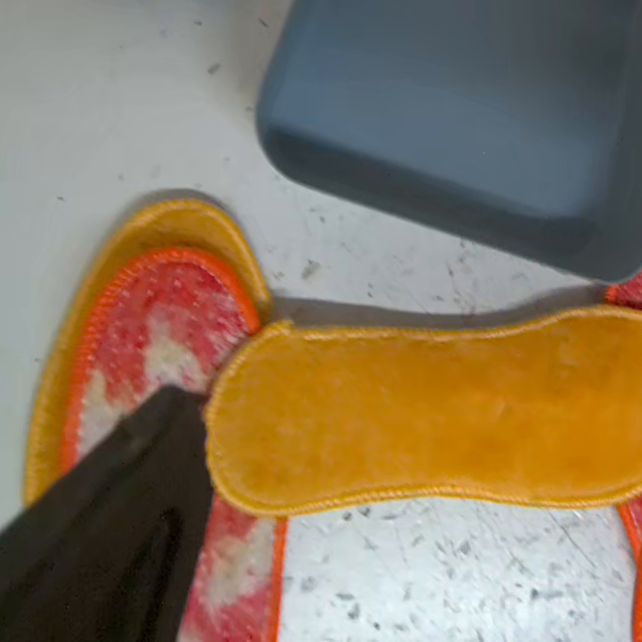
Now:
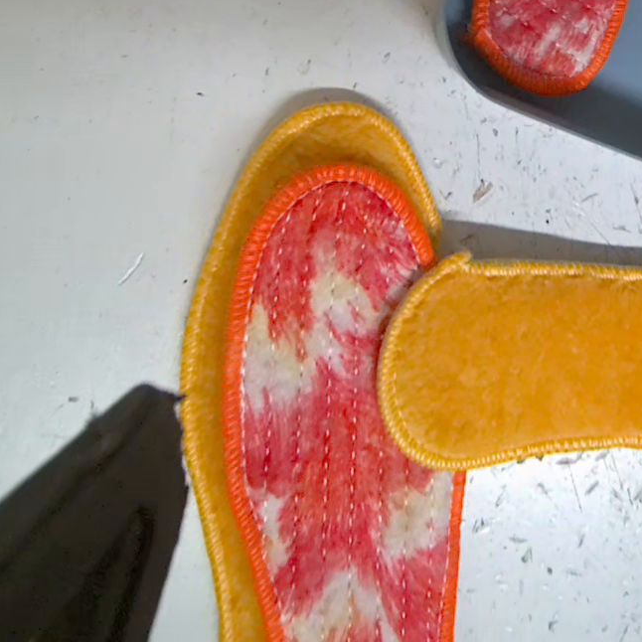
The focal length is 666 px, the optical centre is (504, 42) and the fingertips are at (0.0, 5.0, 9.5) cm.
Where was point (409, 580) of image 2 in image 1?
[231, 629]
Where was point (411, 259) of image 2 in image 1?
[238, 328]
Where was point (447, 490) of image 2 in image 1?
[268, 538]
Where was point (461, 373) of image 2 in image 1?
[279, 424]
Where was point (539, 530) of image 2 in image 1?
[366, 586]
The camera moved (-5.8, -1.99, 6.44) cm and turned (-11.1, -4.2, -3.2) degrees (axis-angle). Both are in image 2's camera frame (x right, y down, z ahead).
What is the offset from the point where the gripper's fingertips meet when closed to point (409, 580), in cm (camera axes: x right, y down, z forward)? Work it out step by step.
Match in image 1: (231, 629)
Lens distortion: small
Corrected for the turn = (231, 629) rotated by (11.1, 4.2, 3.2) degrees = (293, 408)
Disparity in y = 408 - 580 = -172 px
Pixels from centre = 408 - 42 = 366 px
Depth = (focal length × move down - pixels from centre × move ahead) / disparity = (666 × (-1.99) - 366 × 6.44) / (-172) = (-1325.34 - 2357.04) / (-172) = -3682.38 / (-172) = 21.4 cm
Right of the camera ≈ -3.1 cm
Down from the camera ≈ 16.2 cm
From the fingertips = (right, down, depth) - fingertips = (-3.1, 16.2, 21.4) - (0.0, 5.0, 9.5) = (-3.1, 11.2, 11.9) cm
If I closed now, would that point be between the fingertips? no
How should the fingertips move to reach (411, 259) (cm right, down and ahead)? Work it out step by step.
Match in image 1: (238, 328)
Lens distortion: small
Corrected for the turn = (238, 328) rotated by (11.1, 4.2, 3.2) degrees = (296, 168)
Disparity in x = 296 - 411 = -115 px
Pixels from centre = 296 - 504 = -208 px
Depth = (focal length × move right - pixels from centre × move ahead) / disparity = (666 × (-5.8) - (-208) × 6.44) / (-115) = (-3862.8 - (-1339.52)) / (-115) = -2523.28 / (-115) = 21.9 cm
Right of the camera ≈ -3.0 cm
Down from the camera ≈ 6.7 cm
From the fingertips = (right, down, depth) - fingertips = (-3.0, 6.7, 21.9) - (0.0, 5.0, 9.5) = (-3.0, 1.7, 12.4) cm
If I closed now, would that point be between the fingertips? no
